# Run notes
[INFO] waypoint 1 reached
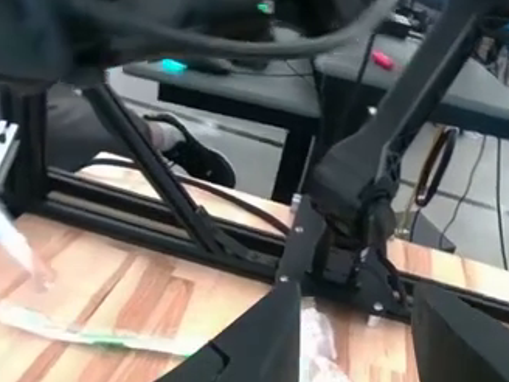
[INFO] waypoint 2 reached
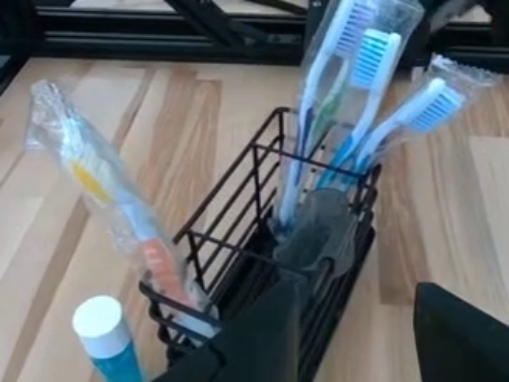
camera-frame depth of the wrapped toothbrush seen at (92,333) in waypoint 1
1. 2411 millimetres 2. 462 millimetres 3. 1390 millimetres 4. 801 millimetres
2
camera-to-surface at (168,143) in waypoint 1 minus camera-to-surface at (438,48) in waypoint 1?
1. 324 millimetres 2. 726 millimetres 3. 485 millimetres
2
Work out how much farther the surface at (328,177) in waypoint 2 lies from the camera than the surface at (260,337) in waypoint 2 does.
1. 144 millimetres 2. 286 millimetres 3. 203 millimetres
3
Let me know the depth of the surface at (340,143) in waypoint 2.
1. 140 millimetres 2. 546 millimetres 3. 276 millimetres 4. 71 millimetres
3
